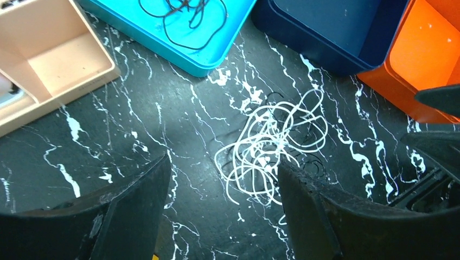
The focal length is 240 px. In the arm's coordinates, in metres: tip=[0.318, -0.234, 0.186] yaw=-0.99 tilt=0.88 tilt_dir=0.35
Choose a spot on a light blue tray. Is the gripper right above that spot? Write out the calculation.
Light blue tray: pixel (189, 59)
Spot straight below the gripper: (190, 142)
Error right in the image ~ -0.007 m
Error up in the image ~ 0.094 m
Image right, in the arm's axes = (cos(yaw), sin(yaw)) = (cos(-0.99), sin(-0.99)) = (0.549, -0.836)
Image up, in the arm's axes = (-sin(yaw), cos(yaw)) = (0.836, 0.549)
Move = error right * image right + error up * image up = -0.007 * (0.549, -0.836) + 0.094 * (0.836, 0.549) = (0.075, 0.057) m
Target = tip + move = (0.318, -0.234) + (0.075, 0.057) = (0.393, -0.177) m
Distance to move = sqrt(0.075**2 + 0.057**2) = 0.094 m
Lined up (within 0.02 m)? 0.094 >= 0.02, so no
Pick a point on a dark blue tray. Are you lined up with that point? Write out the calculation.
Dark blue tray: pixel (340, 32)
Spot straight below the gripper: (190, 142)
Error right in the image ~ 0.230 m
Error up in the image ~ 0.166 m
Image right, in the arm's axes = (cos(yaw), sin(yaw)) = (cos(-0.99), sin(-0.99)) = (0.549, -0.836)
Image up, in the arm's axes = (-sin(yaw), cos(yaw)) = (0.836, 0.549)
Move = error right * image right + error up * image up = 0.230 * (0.549, -0.836) + 0.166 * (0.836, 0.549) = (0.265, -0.101) m
Target = tip + move = (0.318, -0.234) + (0.265, -0.101) = (0.583, -0.335) m
Distance to move = sqrt(0.265**2 + (-0.101)**2) = 0.284 m
Lined up (within 0.02 m)? 0.284 >= 0.02, so no
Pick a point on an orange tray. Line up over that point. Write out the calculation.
Orange tray: pixel (420, 67)
Spot straight below the gripper: (190, 142)
Error right in the image ~ 0.395 m
Error up in the image ~ 0.123 m
Image right, in the arm's axes = (cos(yaw), sin(yaw)) = (cos(-0.99), sin(-0.99)) = (0.549, -0.836)
Image up, in the arm's axes = (-sin(yaw), cos(yaw)) = (0.836, 0.549)
Move = error right * image right + error up * image up = 0.395 * (0.549, -0.836) + 0.123 * (0.836, 0.549) = (0.320, -0.263) m
Target = tip + move = (0.318, -0.234) + (0.320, -0.263) = (0.638, -0.497) m
Distance to move = sqrt(0.320**2 + (-0.263)**2) = 0.414 m
Already lined up (within 0.02 m)? 0.414 >= 0.02, so no
